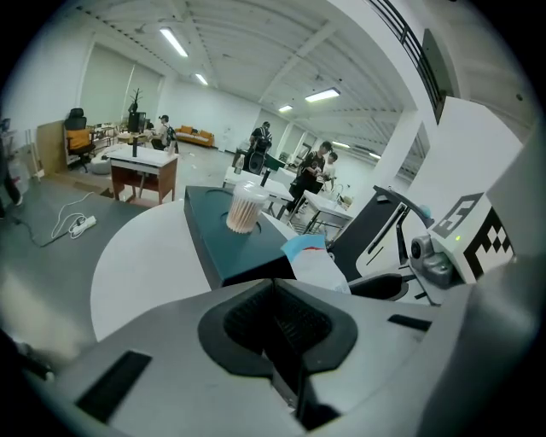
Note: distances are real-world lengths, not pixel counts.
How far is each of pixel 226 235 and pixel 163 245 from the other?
0.450 feet

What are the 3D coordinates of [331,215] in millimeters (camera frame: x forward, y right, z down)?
(1630, 761, -15)

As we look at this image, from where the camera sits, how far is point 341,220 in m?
1.739

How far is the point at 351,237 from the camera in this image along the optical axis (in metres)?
1.341

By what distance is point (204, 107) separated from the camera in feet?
13.360

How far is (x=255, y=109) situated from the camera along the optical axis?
4.593m

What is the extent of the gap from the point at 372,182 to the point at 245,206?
210.3cm

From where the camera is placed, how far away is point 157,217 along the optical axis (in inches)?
9.49

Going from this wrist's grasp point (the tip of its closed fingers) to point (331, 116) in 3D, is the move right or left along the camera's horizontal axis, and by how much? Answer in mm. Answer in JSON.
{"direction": "right", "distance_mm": 1842}

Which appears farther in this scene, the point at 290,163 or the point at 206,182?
the point at 290,163

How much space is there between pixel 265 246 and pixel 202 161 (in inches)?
163.57

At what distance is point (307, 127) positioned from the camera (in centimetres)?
519.6

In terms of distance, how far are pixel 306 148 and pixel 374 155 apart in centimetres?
305.1

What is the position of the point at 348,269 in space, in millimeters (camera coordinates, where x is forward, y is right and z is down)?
(1298, 849, 600)

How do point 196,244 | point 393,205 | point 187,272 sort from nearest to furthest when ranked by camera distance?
point 187,272, point 196,244, point 393,205

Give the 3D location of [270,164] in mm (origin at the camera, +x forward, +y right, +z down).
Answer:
(6007, -180, -2530)

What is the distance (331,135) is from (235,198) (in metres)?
6.945

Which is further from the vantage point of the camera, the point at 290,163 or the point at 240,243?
the point at 290,163

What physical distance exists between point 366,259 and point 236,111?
6.457 metres

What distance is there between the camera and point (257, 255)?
0.640ft

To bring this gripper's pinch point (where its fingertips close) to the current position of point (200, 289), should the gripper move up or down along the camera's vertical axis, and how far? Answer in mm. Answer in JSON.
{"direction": "down", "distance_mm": 65}

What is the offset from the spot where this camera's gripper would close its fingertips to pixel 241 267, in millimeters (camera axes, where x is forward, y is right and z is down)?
(56, -52, 16)

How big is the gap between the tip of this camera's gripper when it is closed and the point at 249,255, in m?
0.090

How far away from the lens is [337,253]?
1.447 m

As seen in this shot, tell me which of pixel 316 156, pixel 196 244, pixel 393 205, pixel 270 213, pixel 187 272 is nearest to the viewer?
pixel 187 272

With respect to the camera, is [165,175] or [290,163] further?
[290,163]

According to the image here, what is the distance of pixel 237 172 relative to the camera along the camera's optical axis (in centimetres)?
107.1
